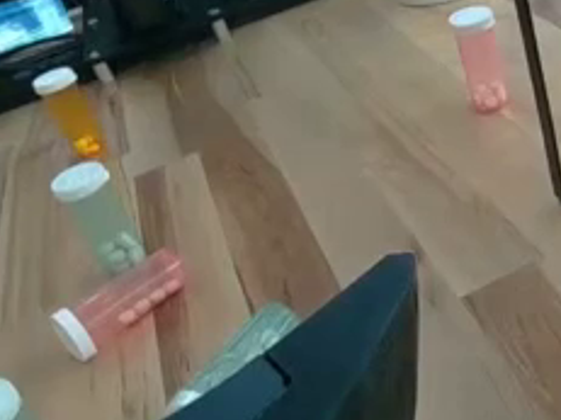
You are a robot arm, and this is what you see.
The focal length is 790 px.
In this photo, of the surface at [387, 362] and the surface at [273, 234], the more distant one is the surface at [273, 234].
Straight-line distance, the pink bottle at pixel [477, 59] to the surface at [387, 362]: 16.1 in.
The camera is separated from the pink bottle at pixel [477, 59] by 18.2 in.
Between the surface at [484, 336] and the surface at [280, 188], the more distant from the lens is the surface at [280, 188].
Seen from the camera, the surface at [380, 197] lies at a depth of 17.1 in.
